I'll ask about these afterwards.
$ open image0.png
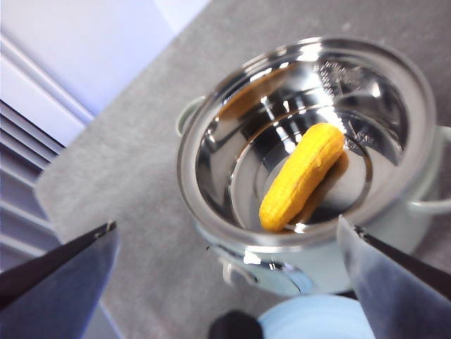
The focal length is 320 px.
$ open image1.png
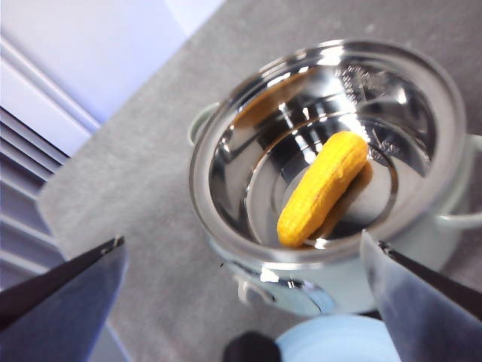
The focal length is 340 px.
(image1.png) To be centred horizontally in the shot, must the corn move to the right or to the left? Left
